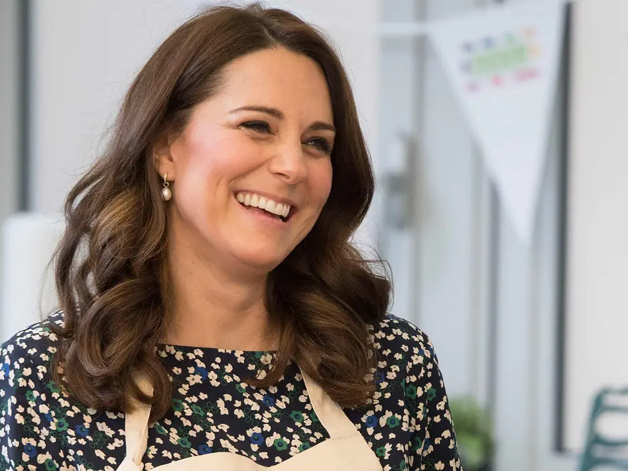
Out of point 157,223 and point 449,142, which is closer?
point 157,223

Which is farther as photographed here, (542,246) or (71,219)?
(542,246)

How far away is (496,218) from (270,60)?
166 inches

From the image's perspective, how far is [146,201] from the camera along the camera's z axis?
10.3 feet

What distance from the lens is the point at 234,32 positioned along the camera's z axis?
303cm

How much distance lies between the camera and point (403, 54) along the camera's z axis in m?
7.39

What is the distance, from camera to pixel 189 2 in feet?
22.5

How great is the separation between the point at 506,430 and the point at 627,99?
4.74 ft

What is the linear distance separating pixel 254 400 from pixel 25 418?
16.3 inches

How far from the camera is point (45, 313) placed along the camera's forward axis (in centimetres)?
390

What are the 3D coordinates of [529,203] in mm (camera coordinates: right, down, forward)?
(791, -116, 6821)

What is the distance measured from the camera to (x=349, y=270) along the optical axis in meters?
3.43

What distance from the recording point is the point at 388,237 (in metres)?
7.54

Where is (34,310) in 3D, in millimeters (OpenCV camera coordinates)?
(-602, 162, 3994)

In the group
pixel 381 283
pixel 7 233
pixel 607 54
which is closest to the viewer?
pixel 381 283

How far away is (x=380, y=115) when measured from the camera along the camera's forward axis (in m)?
7.47

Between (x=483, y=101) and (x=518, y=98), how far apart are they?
220 mm

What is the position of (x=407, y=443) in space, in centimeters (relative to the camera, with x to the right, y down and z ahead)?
(16, 35, 315)

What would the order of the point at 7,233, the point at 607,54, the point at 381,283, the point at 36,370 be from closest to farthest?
the point at 36,370, the point at 381,283, the point at 7,233, the point at 607,54

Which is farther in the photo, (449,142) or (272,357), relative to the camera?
(449,142)

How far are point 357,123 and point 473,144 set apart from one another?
13.1 ft

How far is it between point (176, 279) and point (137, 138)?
10.2 inches

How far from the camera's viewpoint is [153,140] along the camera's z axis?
3060 mm
